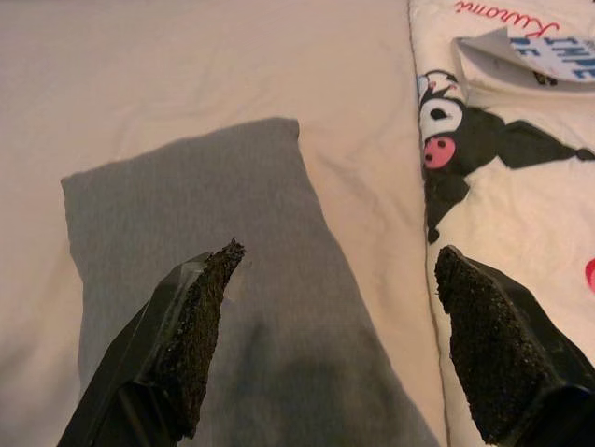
the point at column 183, row 170 camera depth: 345 mm
the point at column 97, row 279 depth (from camera): 298 mm
depth diff the point at column 56, row 153 - the point at column 509, row 267: 179 mm
